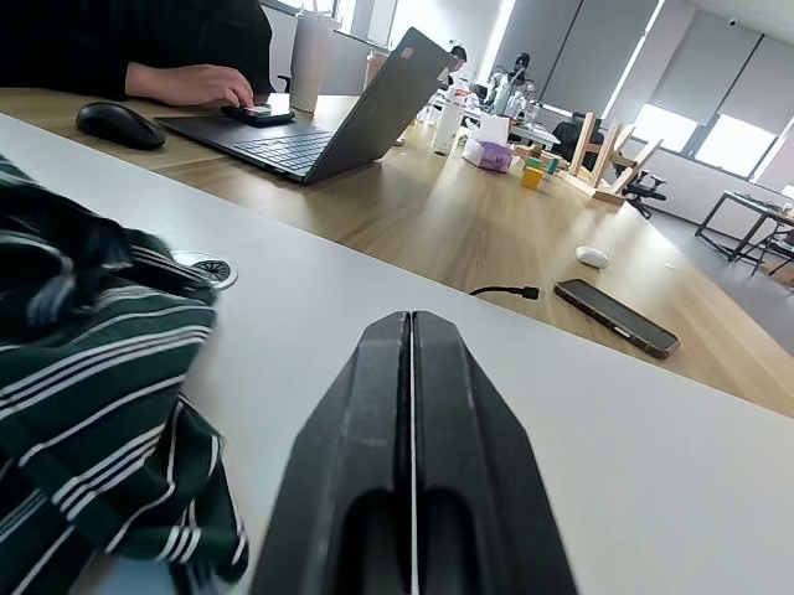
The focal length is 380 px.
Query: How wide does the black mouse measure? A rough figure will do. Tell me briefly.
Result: Approximately 44 millimeters.
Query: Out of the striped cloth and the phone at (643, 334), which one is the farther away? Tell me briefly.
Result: The phone.
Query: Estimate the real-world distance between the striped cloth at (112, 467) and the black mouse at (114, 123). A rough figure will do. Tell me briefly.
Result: Somewhere around 484 millimeters.
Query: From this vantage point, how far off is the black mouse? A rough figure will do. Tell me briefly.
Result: About 443 millimeters.
